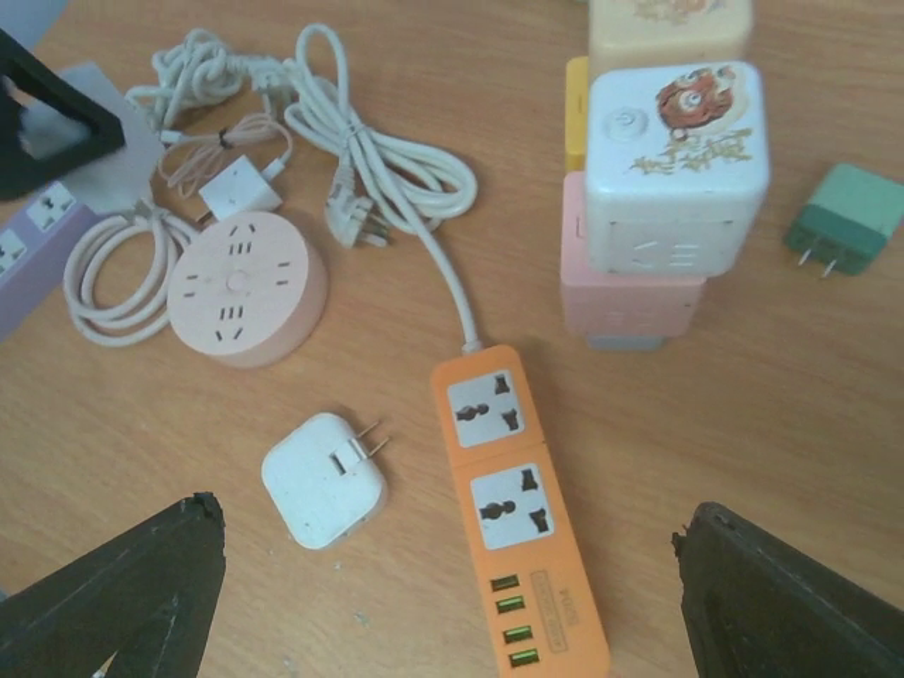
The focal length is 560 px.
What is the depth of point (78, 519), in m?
0.349
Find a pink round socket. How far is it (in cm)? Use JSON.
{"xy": [247, 286], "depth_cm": 34.5}
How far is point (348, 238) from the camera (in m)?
0.345
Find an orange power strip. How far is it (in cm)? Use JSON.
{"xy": [514, 495], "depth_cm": 26.3}
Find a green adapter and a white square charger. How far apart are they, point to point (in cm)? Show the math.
Green adapter: pixel (846, 218), depth ≈ 27.5 cm
White square charger: pixel (324, 476), depth ≈ 30.4 cm
Gap across the image ≈ 30.0 cm
Depth gap = 30.4 − 27.5 = 2.9 cm
Distance = √(gap across the image² + depth gap²) = √(30.0² + 2.9²) = 30.1 cm
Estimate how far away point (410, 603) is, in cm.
28.6
